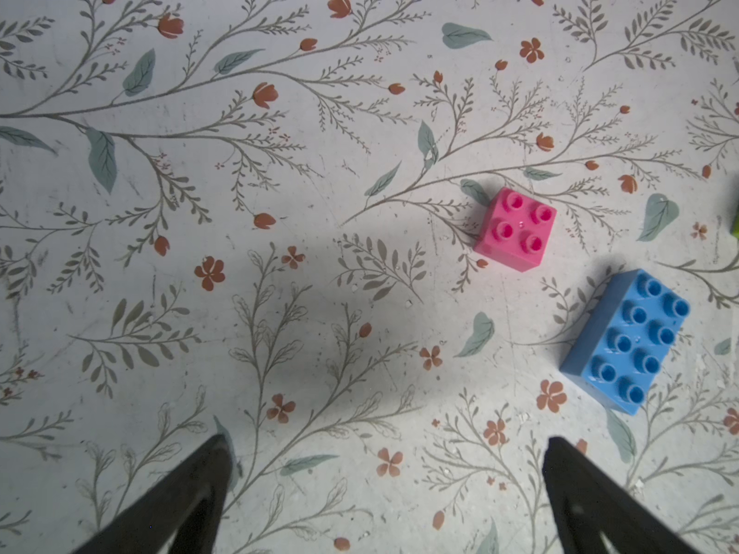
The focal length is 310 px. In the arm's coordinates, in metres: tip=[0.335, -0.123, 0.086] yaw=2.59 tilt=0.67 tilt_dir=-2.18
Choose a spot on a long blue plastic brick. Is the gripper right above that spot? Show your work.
Long blue plastic brick: at (619, 352)
Going straight down, the gripper lands at: (386, 407)
Error right in the image ≈ 0.113 m
Error up in the image ≈ 0.027 m
Image right, in the arm's axes = (cos(yaw), sin(yaw)) = (cos(2.59), sin(2.59)) = (-0.852, 0.524)
Image up, in the arm's axes = (-sin(yaw), cos(yaw)) = (-0.524, -0.852)
Move = error right × image right + error up × image up = 0.113 × (-0.852, 0.524) + 0.027 × (-0.524, -0.852) = (-0.110, 0.036) m
Goal = tip + move = (0.335, -0.123) + (-0.110, 0.036) = (0.225, -0.087) m
Length of the move = √((-0.110)² + 0.036²) = 0.116 m
Lined up (within 0.02 m)? 0.116 ≥ 0.02, so no
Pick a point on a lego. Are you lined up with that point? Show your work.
Lego: at (517, 225)
Going straight down, the gripper lands at: (386, 407)
Error right in the image ≈ 0.067 m
Error up in the image ≈ 0.088 m
Image right, in the arm's axes = (cos(yaw), sin(yaw)) = (cos(2.59), sin(2.59)) = (-0.852, 0.524)
Image up, in the arm's axes = (-sin(yaw), cos(yaw)) = (-0.524, -0.852)
Move = error right × image right + error up × image up = 0.067 × (-0.852, 0.524) + 0.088 × (-0.524, -0.852) = (-0.103, -0.040) m
Goal = tip + move = (0.335, -0.123) + (-0.103, -0.040) = (0.232, -0.163) m
Length of the move = √((-0.103)² + (-0.040)²) = 0.110 m
Lined up (within 0.02 m)? 0.110 ≥ 0.02, so no
